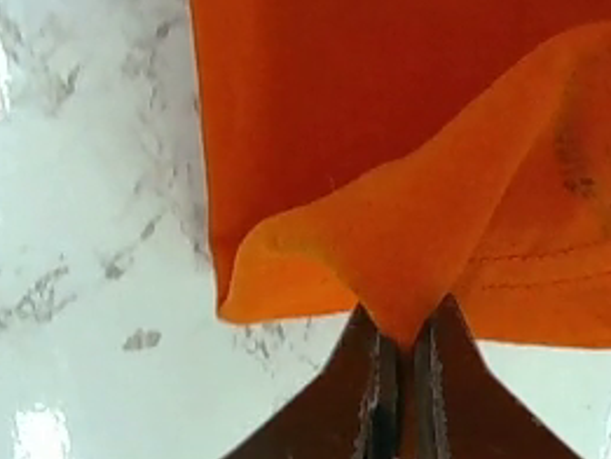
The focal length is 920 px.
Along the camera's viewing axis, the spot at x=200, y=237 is 0.26 m out.
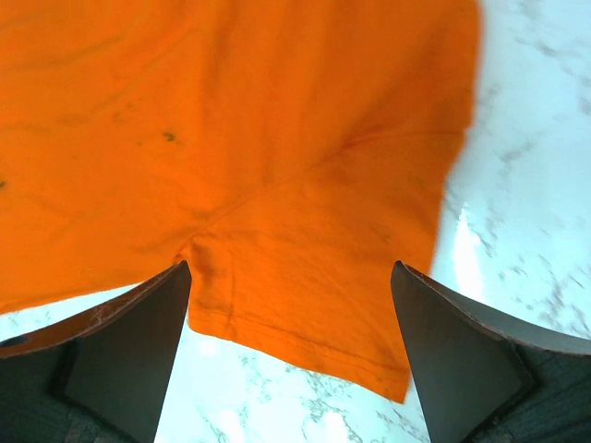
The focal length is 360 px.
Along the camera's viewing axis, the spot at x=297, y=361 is 0.26 m out.
